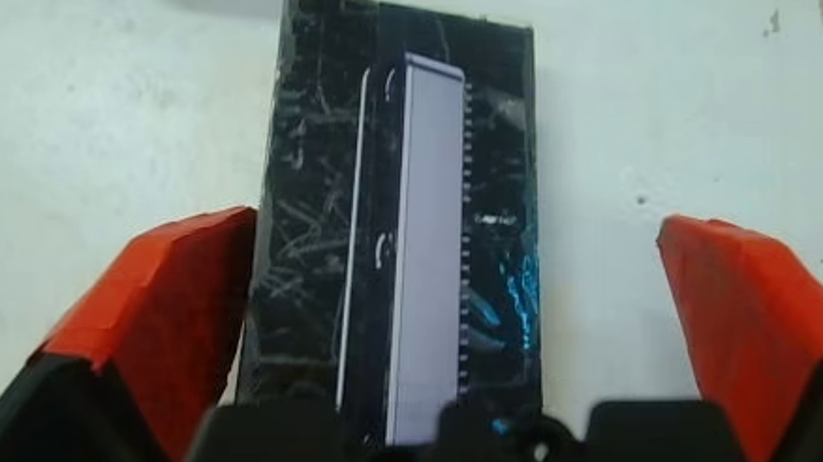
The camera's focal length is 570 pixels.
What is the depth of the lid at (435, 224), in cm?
10.9
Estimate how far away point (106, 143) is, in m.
0.127
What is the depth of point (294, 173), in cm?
10.7
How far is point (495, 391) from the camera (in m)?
0.104
